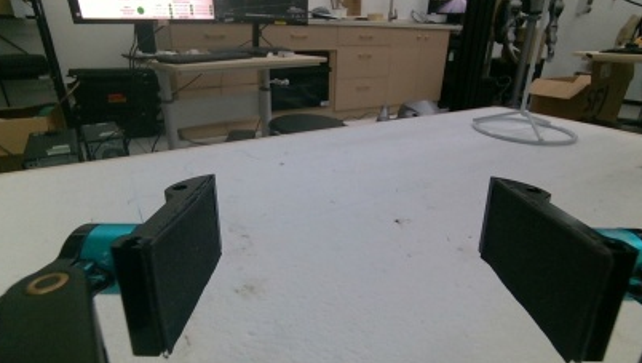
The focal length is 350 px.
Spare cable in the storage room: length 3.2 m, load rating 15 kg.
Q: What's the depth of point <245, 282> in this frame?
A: In camera coordinates, point <245, 282> has a depth of 20.3 cm.
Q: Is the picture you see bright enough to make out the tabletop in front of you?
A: Yes, the tabletop is lit well enough to see its marks and smudges clearly.
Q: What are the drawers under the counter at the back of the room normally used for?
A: Storing things
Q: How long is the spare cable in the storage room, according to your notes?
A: The spare cable is 3.2 m long.
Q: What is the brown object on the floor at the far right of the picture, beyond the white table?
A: A cardboard box
